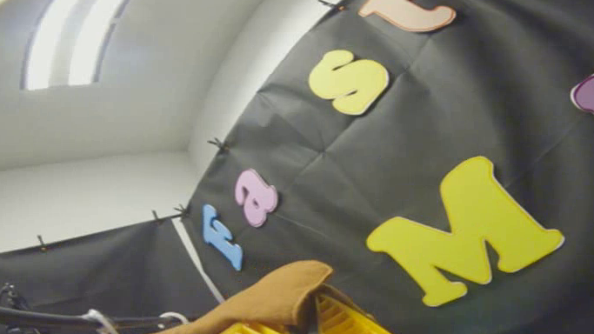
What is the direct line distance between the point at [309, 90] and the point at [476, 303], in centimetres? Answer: 71 cm
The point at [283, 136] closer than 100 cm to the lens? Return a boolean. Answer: true
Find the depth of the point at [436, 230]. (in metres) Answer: Its depth is about 0.45 m.
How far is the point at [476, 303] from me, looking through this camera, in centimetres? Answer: Approximately 40 cm.
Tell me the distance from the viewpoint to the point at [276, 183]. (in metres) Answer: Around 0.74 m.
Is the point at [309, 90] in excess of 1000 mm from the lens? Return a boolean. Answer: false
